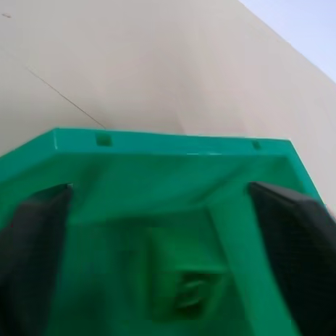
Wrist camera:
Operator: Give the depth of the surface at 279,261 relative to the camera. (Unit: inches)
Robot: Roughly 3.2 inches.
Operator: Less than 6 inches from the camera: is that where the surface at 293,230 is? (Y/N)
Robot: Y.
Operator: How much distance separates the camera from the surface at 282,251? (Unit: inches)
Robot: The surface at 282,251 sits about 3.2 inches away.
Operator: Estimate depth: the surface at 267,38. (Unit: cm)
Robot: Estimated at 41.3 centimetres.
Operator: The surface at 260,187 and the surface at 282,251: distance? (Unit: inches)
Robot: Close to 0.9 inches.
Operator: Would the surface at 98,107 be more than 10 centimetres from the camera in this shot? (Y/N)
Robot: Y.
